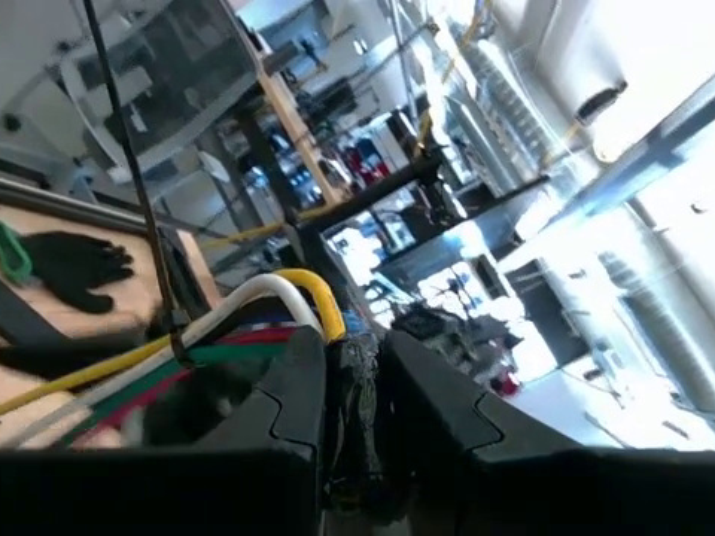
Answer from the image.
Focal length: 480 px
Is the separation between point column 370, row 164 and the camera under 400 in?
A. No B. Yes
B.
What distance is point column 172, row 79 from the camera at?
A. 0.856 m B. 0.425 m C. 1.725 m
C.
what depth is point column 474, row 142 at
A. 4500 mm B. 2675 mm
A.
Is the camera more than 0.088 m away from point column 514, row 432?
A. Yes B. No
B.
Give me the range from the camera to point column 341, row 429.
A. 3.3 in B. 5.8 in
A.
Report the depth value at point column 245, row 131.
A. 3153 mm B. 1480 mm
A.
